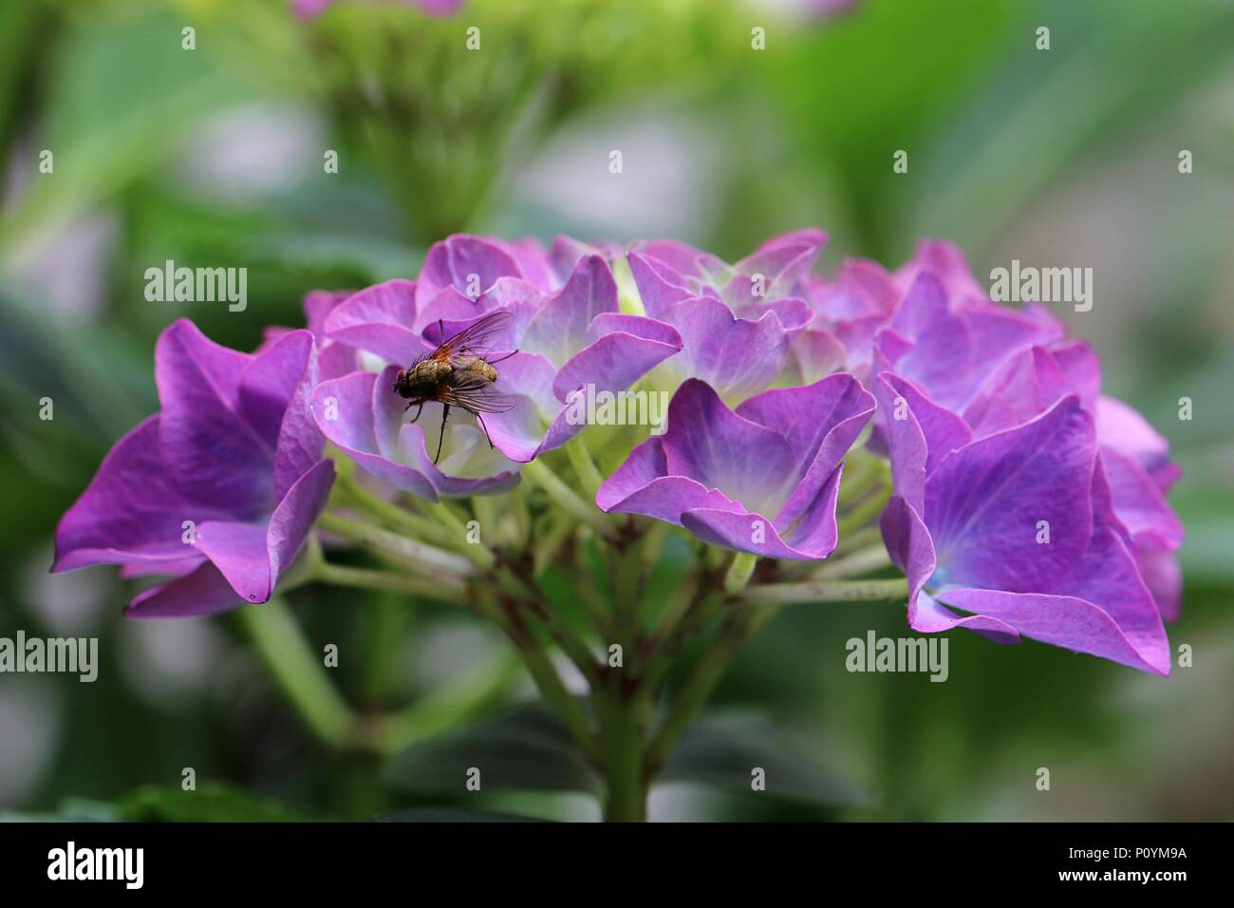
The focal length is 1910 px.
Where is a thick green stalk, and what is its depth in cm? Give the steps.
Pixel: (827, 592)
Edge pixels: (739, 596), (907, 588)
Apparent size = sqrt((907 - 739)^2 + (596 - 588)^2) = 168 px
Actual size ≈ 1.3 cm
Distance = focal length * actual size / apparent size = 1910 * 1.3 / 168 = 14.8 cm
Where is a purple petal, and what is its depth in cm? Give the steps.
Pixel: (1066, 625)
Edge pixels: (945, 591), (1168, 655)
Apparent size = sqrt((1168 - 945)^2 + (655 - 591)^2) = 232 px
Actual size ≈ 1.6 cm
Distance = focal length * actual size / apparent size = 1910 * 1.6 / 232 = 13.2 cm
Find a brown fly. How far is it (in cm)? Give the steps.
Pixel: (458, 374)
Edge pixels: (414, 422), (511, 315)
Apparent size = sqrt((511 - 414)^2 + (422 - 315)^2) = 144 px
Actual size ≈ 1.1 cm
Distance = focal length * actual size / apparent size = 1910 * 1.1 / 144 = 14.6 cm
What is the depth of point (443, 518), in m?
0.146
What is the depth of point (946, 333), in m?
0.153
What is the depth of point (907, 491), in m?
0.137
